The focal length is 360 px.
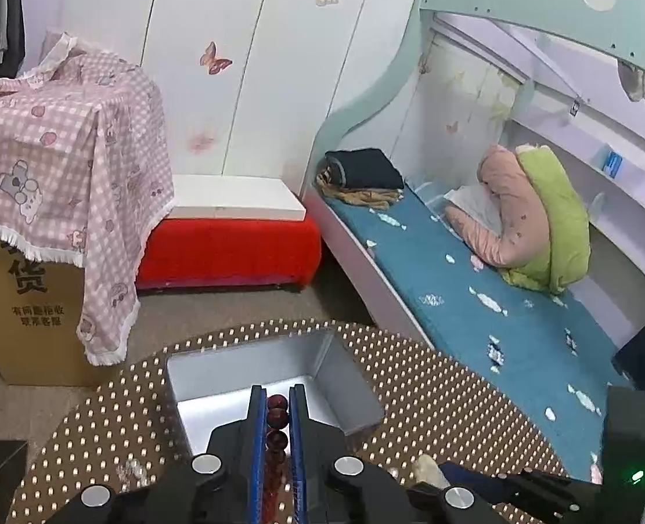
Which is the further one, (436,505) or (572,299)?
(572,299)

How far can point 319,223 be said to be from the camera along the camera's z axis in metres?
1.546

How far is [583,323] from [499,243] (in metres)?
0.595

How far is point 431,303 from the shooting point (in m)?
1.059

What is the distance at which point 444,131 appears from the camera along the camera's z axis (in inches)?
69.79

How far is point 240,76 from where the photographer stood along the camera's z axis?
126.9cm

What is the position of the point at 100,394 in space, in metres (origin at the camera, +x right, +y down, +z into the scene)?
(-0.188, 0.110, 0.248)

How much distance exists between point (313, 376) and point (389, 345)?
0.117m

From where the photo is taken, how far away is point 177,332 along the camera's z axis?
1.202 metres

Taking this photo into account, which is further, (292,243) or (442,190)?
(442,190)

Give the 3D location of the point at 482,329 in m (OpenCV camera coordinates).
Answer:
(0.505, 0.197, 1.032)

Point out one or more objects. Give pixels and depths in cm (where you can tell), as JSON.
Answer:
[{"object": "red bracelet", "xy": [277, 428]}, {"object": "open box", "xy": [325, 375], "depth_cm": 31.5}]

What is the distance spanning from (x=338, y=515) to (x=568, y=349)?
1.449 metres

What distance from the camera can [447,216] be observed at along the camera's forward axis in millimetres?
1628

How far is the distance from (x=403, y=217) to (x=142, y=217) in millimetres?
1036

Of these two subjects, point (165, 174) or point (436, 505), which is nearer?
point (436, 505)

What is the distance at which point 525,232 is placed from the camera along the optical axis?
1.305 m

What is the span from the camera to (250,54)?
1.230 meters
